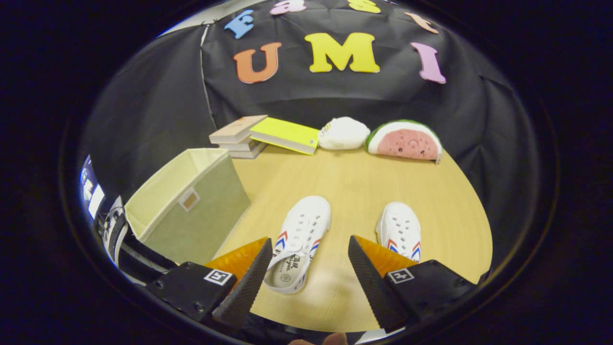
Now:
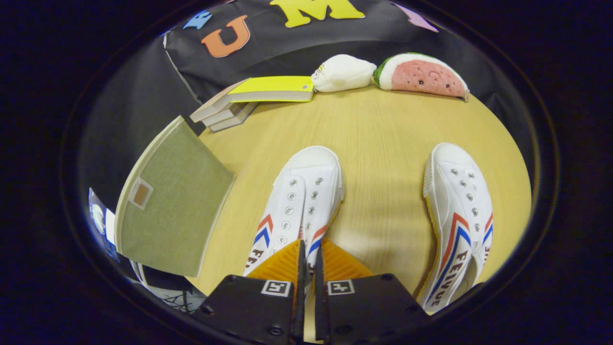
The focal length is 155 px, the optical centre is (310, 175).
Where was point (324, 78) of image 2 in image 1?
[328, 138]
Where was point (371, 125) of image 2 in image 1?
[353, 184]
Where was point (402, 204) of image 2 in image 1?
[362, 235]
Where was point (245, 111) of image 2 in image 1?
[258, 148]
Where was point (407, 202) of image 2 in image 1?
[366, 233]
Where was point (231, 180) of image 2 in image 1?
[248, 205]
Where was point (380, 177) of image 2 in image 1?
[351, 219]
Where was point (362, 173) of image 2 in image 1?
[341, 215]
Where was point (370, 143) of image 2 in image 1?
[349, 196]
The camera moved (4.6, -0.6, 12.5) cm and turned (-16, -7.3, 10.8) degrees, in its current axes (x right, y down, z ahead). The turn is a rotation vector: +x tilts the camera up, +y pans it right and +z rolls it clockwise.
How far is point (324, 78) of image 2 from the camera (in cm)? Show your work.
Match in image 1: (328, 138)
Lens distortion: too large to triangulate
Depth by eye: about 34.5 cm
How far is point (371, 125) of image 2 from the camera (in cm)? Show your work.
Match in image 1: (353, 184)
Lens distortion: too large to triangulate
Depth by eye: about 25.6 cm
